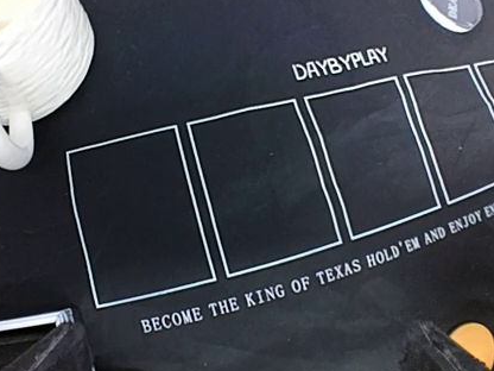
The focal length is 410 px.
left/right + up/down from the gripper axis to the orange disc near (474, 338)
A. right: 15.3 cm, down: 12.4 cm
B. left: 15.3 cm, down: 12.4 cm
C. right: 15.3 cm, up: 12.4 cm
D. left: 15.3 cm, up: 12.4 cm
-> A
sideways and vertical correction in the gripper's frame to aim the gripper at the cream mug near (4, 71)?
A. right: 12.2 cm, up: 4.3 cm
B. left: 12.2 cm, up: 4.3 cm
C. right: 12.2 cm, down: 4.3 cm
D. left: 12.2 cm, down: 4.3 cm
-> B
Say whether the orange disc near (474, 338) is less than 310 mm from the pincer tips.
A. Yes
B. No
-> A
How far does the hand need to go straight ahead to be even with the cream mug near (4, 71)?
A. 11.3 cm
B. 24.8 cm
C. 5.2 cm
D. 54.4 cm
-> A
